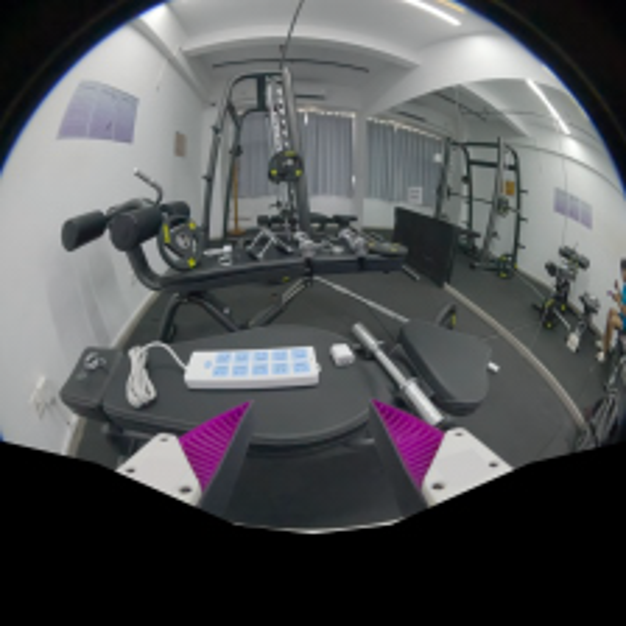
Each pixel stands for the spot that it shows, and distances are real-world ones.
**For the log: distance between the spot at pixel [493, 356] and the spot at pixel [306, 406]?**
about 1.61 m

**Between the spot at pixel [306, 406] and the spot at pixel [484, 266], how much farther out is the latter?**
about 2.53 m

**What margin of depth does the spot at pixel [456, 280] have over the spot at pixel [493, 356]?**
about 1.20 m

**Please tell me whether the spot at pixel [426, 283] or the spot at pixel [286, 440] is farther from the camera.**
the spot at pixel [426, 283]

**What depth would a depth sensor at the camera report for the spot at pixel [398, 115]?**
about 3.42 m

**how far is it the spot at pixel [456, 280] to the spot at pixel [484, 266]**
about 1.02 m

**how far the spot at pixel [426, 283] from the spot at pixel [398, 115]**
about 3.76 m

